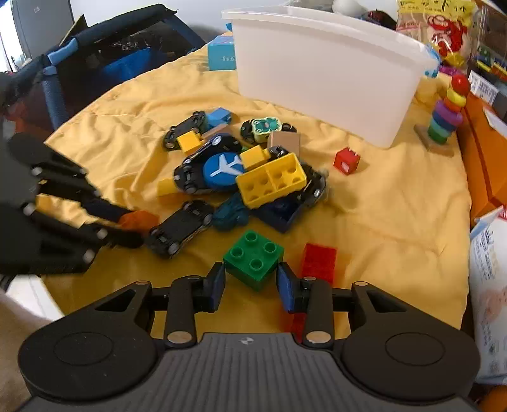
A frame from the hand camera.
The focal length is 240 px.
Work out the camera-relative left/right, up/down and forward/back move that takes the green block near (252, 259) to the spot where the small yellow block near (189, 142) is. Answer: Left by 6.5 centimeters, up by 10.3 centimeters and forward by 8.6 centimeters
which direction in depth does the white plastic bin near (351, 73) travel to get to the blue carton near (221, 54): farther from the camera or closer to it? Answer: Farther
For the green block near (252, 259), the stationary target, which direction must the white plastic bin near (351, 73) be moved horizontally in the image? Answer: Left
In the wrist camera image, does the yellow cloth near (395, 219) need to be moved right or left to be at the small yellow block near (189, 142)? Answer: Left
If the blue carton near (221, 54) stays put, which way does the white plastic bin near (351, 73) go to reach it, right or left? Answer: Left
